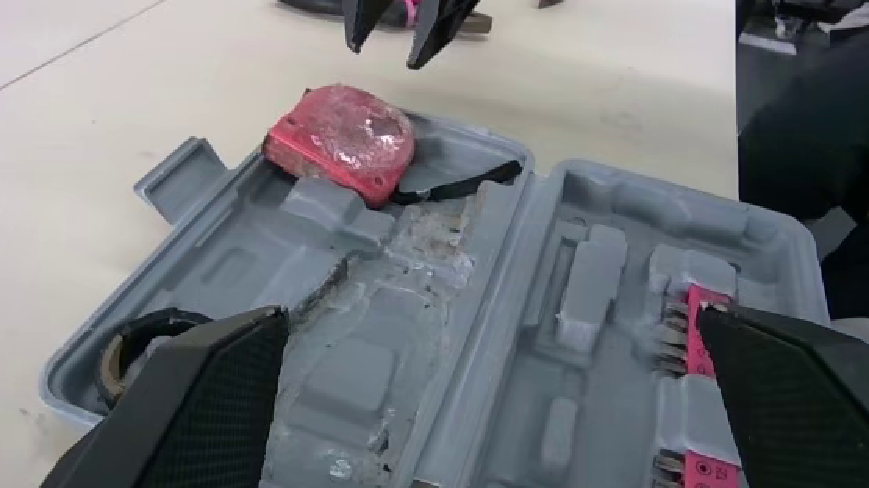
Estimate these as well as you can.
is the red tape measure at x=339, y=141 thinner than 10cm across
yes
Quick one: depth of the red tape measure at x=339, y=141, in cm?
27.7cm
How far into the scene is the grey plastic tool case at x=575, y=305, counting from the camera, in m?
0.228m
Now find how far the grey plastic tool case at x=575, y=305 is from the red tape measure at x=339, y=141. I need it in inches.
5.1in
